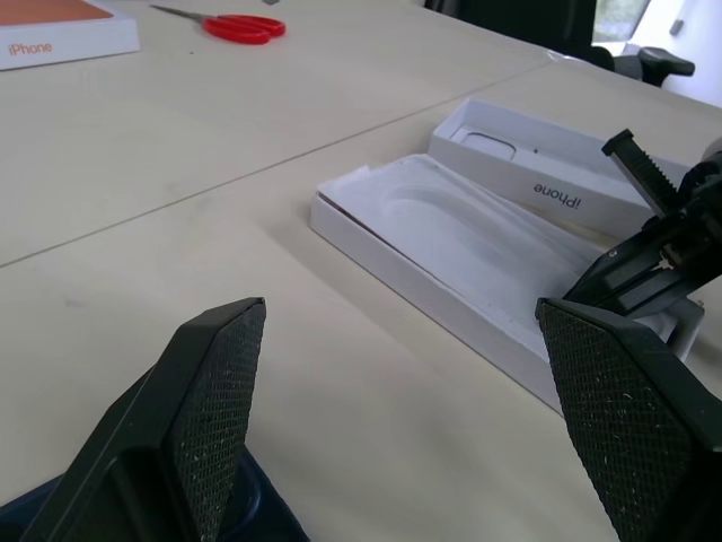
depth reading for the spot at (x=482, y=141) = 38 cm
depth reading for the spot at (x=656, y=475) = 6 cm
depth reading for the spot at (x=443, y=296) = 20 cm
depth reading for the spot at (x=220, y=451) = 7 cm
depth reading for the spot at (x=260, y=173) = 29 cm
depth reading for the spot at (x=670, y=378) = 6 cm
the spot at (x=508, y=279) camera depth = 23 cm
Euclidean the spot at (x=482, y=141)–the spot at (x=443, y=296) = 22 cm
